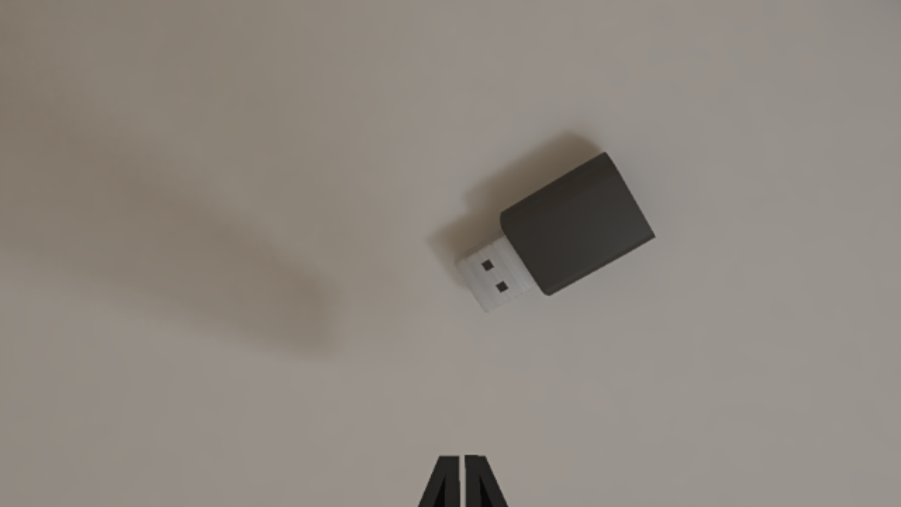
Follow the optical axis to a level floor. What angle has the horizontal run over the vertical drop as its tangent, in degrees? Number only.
21

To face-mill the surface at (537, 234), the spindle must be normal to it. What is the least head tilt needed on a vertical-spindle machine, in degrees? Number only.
0

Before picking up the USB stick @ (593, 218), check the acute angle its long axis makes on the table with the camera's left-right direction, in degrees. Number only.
33

